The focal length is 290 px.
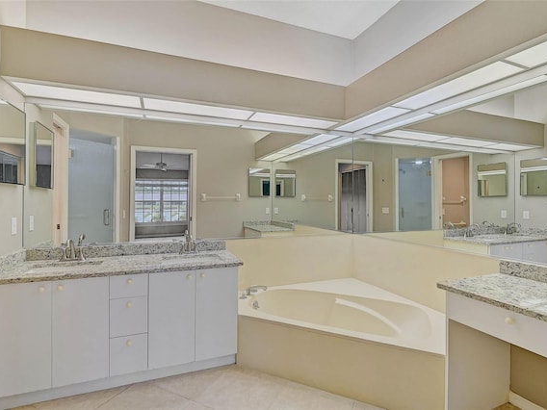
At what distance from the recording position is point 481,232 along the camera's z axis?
2202mm

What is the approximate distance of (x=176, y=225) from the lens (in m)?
2.80

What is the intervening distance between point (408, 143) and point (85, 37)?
3.18m

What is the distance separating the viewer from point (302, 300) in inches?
120

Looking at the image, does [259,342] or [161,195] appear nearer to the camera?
[259,342]

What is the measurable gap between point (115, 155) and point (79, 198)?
1.60 ft

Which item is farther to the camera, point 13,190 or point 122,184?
point 122,184

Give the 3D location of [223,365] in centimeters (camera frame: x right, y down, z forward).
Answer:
(-41, 131, 236)

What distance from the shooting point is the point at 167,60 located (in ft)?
7.52

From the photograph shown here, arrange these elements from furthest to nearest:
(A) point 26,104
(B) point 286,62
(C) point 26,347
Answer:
1. (B) point 286,62
2. (A) point 26,104
3. (C) point 26,347

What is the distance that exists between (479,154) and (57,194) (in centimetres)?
347

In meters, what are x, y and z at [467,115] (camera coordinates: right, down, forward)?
(1.56, -0.72, 2.32)

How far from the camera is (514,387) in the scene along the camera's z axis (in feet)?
6.06

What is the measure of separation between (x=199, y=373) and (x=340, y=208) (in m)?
2.35

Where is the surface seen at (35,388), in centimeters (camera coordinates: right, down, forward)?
(-153, 118, 186)

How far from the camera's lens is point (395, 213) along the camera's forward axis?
3.34 m

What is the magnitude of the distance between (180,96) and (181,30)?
82 cm

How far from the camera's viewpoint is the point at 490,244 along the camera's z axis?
6.83 ft

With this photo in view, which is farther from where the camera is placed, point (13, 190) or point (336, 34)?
point (336, 34)

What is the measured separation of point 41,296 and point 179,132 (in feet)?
5.70

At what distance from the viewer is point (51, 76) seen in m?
2.01

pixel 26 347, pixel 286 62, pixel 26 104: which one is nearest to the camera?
pixel 26 347

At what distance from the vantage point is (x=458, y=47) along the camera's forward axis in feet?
6.14
